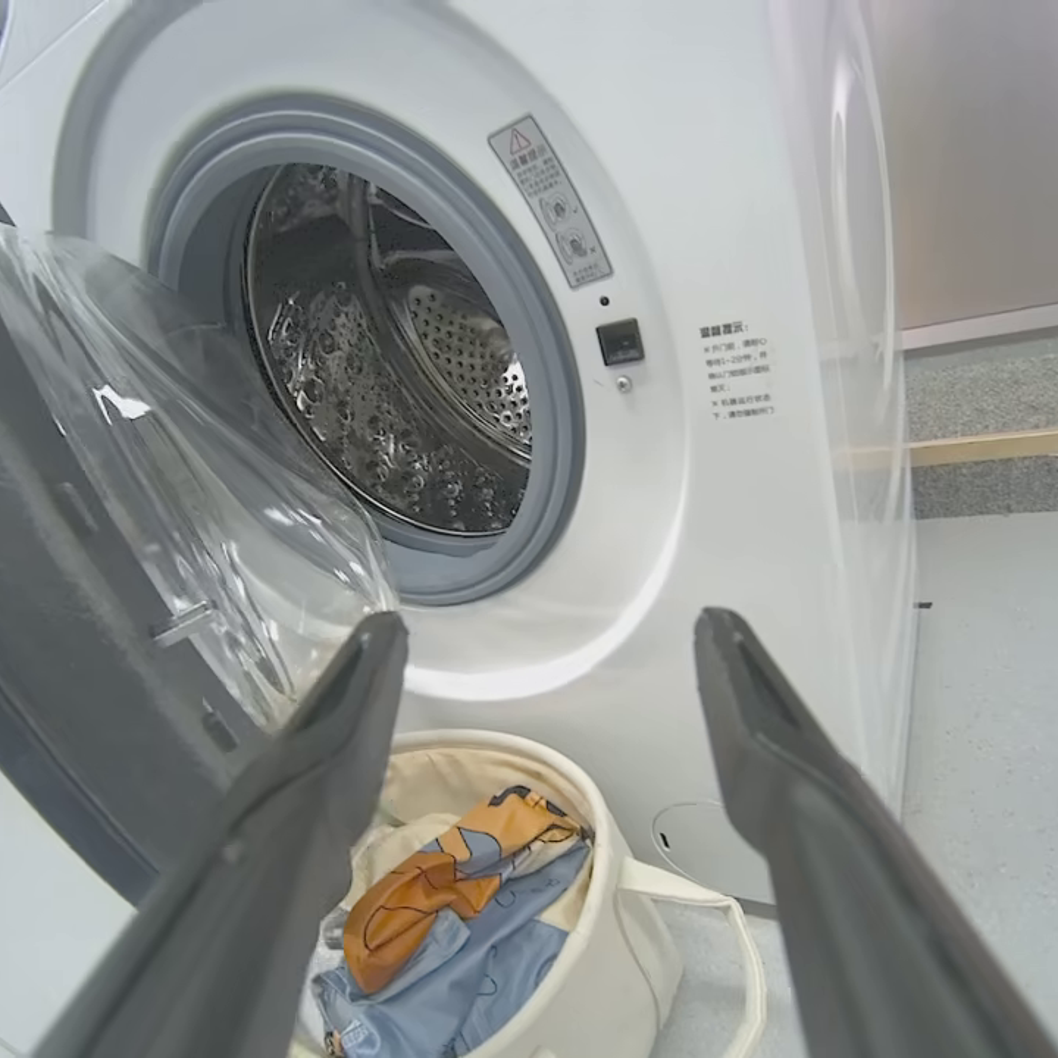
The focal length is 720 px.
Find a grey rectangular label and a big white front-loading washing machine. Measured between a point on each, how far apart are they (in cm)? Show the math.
Grey rectangular label: at (550, 197), depth ≈ 36.1 cm
Big white front-loading washing machine: at (778, 531), depth ≈ 38.5 cm
Offset across the image ≈ 20.7 cm
Depth offset = 38.5 - 36.1 = 2.4 cm
Total distance = √(offset across the image² + depth offset²) = √(20.7² + 2.4²) = 20.8 cm
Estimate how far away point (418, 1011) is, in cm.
41.0
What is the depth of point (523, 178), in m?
0.362
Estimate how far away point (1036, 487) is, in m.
0.938
